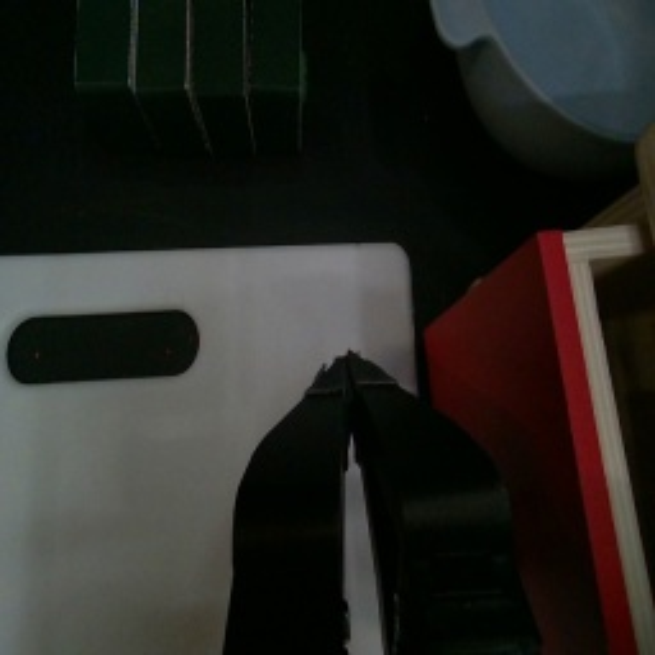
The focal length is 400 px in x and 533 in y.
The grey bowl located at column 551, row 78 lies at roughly 0.221 metres from the camera.
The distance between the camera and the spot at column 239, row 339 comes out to 0.183 metres.
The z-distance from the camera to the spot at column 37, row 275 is 0.183 metres.
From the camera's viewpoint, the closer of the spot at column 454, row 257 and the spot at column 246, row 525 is the spot at column 246, row 525.
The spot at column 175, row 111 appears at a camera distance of 0.171 metres.
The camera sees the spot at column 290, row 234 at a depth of 0.196 metres.
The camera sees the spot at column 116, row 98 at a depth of 0.164 metres.
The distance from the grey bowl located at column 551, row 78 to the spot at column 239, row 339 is 0.200 metres.
